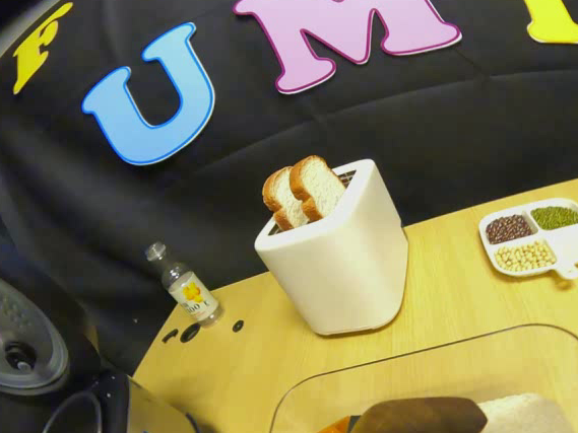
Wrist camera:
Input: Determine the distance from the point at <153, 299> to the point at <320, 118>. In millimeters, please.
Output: 619 mm
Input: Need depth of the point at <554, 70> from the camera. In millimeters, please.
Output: 453 mm
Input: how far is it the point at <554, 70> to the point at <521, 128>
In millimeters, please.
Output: 187 mm
